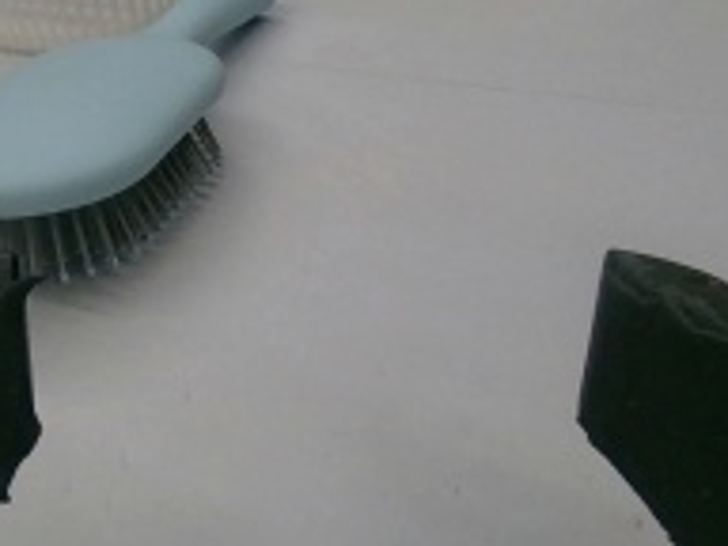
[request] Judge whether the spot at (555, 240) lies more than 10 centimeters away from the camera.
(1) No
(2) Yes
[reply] 2
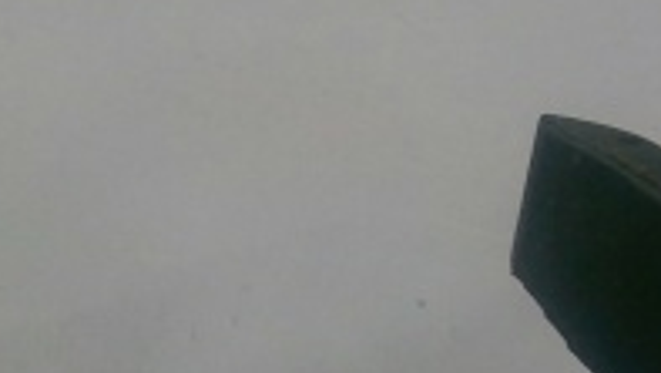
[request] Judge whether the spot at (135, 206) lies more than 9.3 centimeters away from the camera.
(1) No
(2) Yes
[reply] 2
